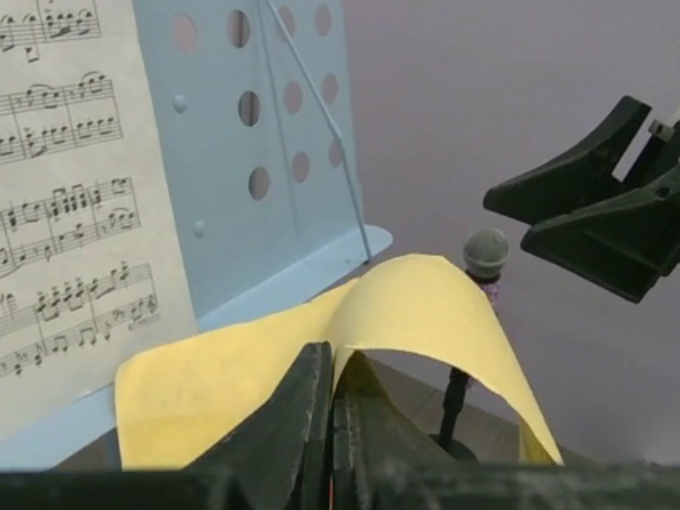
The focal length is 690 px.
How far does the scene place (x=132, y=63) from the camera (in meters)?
0.301

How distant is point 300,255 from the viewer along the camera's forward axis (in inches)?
17.57

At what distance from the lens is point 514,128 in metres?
0.890

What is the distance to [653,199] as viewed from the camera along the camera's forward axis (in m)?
0.384

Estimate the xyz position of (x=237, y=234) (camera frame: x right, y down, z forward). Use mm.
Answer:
(-58, -12, 393)

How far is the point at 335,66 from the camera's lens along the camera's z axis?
46.4cm

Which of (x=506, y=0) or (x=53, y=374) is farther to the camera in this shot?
(x=506, y=0)

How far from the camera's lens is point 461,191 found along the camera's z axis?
3.163 ft

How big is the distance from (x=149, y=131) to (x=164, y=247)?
54 millimetres

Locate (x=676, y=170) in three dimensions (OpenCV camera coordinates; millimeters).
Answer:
(189, -48, 389)

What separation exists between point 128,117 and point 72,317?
0.295ft

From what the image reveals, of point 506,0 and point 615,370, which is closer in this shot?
point 506,0

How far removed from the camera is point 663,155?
0.426 m

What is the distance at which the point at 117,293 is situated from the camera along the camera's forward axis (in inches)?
12.22

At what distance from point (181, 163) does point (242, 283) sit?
84mm

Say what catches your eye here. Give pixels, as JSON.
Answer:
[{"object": "yellow score sheet", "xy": [431, 323]}]

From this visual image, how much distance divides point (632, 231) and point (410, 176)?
0.618 metres

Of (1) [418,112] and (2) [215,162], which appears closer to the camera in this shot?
(2) [215,162]
